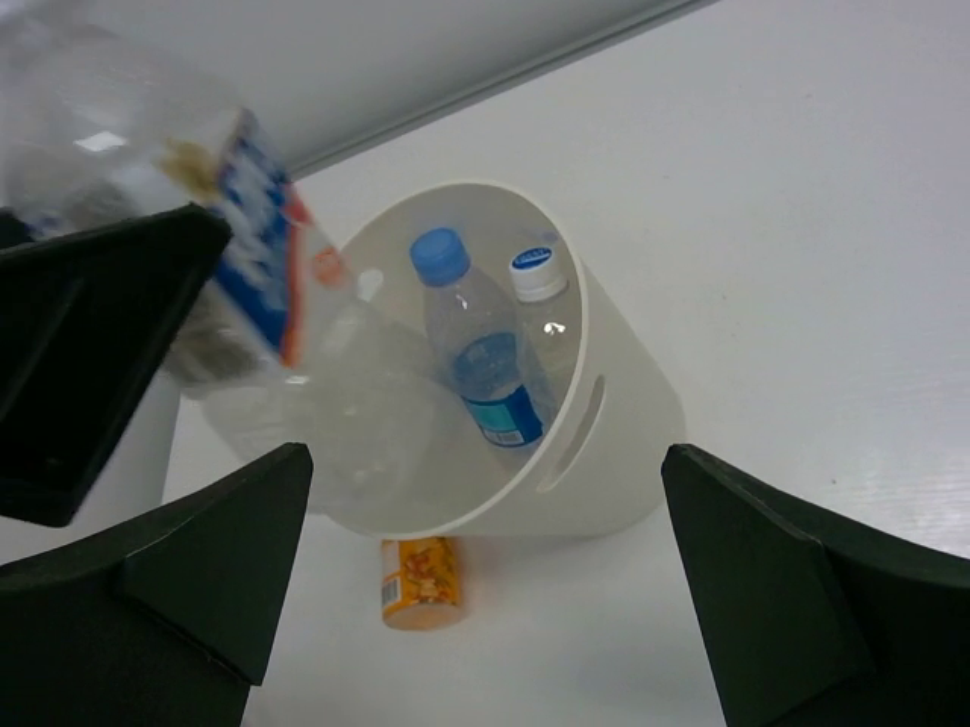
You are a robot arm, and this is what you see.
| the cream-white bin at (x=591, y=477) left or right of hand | Right. |
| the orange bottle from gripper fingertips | 35.8 centimetres. |
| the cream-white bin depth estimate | 31.3 centimetres. |
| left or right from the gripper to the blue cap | Left. |
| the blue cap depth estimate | 34.3 centimetres. |
